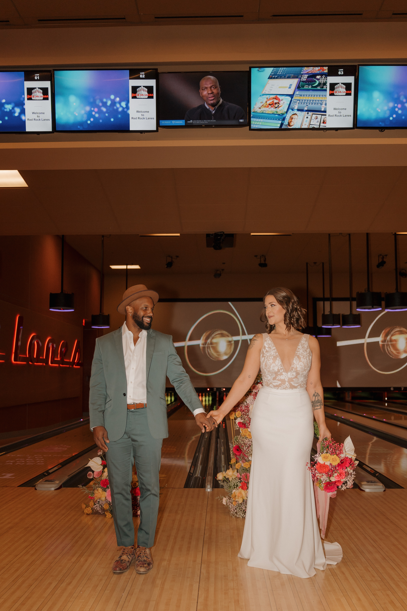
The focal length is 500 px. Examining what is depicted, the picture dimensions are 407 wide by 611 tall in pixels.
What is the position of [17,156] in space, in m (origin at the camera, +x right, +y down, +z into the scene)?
(-1.67, -1.34, 4.53)

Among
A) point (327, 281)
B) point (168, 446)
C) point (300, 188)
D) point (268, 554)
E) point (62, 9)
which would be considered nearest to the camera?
point (268, 554)

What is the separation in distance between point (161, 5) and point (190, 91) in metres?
0.68

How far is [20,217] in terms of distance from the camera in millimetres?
6199

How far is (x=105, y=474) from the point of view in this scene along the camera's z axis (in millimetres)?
3702

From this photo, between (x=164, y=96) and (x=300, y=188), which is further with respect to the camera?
(x=300, y=188)

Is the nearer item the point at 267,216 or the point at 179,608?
the point at 179,608

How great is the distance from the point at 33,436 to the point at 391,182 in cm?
594

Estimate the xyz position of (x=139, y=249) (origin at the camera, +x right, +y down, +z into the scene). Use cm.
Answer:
(-144, -126, 1137)

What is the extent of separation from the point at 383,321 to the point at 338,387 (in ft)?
7.56

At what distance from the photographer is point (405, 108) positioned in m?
3.87

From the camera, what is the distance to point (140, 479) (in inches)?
104

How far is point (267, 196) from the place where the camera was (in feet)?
19.3

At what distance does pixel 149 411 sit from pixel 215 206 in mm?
3927

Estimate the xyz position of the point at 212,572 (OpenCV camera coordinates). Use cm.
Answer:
(5, 138, 263)

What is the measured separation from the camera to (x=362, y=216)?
6.23 metres

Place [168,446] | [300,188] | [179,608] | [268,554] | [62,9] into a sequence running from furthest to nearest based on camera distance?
[168,446], [300,188], [62,9], [268,554], [179,608]

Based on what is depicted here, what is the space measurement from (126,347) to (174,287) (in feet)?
39.5

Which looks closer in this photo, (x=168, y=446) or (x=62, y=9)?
(x=62, y=9)

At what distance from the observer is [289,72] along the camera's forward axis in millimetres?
3990

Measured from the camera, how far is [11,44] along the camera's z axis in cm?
422

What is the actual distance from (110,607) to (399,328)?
1374cm

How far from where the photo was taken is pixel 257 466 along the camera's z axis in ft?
8.87
